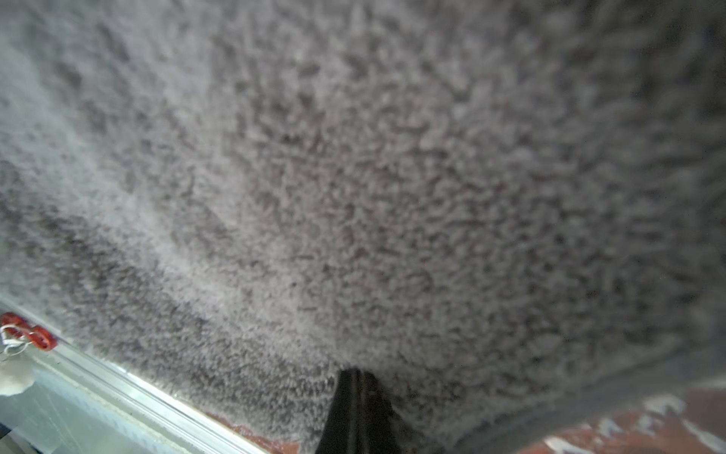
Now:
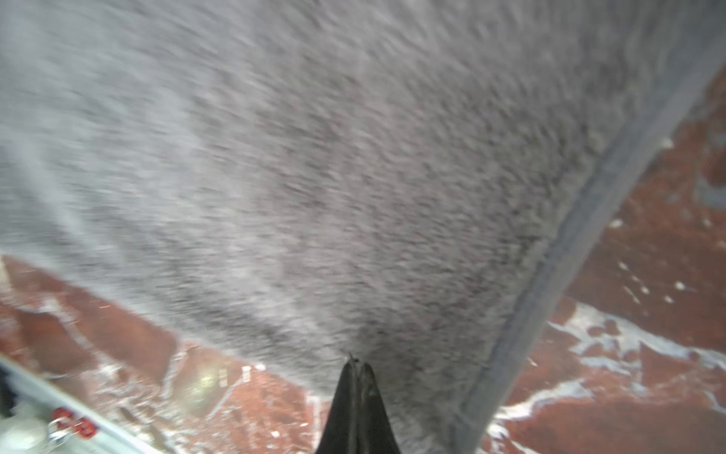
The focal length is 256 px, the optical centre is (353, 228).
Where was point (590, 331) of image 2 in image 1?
out of view
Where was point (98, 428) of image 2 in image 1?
[56, 340]
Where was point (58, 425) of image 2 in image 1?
[10, 331]
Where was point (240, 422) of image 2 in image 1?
hidden
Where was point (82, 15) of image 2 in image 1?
out of view
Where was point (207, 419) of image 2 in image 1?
hidden
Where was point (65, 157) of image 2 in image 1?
out of view
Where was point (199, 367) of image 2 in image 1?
hidden
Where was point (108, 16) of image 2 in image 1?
out of view
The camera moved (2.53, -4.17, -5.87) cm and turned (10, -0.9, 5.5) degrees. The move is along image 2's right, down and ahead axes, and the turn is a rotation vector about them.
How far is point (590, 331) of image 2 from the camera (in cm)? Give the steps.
In image 1: out of view, so can't triangulate
Depth ≈ 10.0 cm
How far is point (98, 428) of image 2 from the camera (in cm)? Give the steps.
In image 1: (56, 340)
Lens distortion: small, but non-square pixels can throw off triangulation
Depth ≈ 24.5 cm
